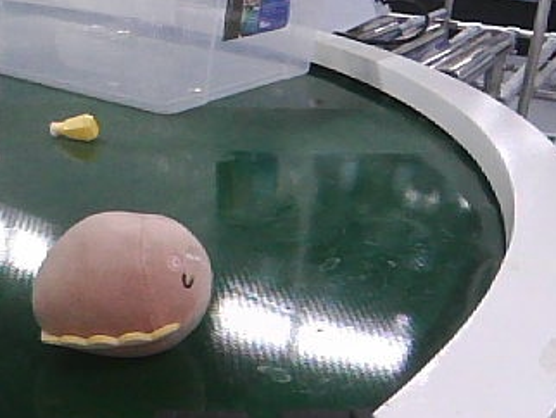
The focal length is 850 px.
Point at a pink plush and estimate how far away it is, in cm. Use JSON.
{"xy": [123, 285], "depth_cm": 42.4}
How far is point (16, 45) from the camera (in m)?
0.989
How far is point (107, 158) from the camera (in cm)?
76.6
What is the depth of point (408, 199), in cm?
71.5
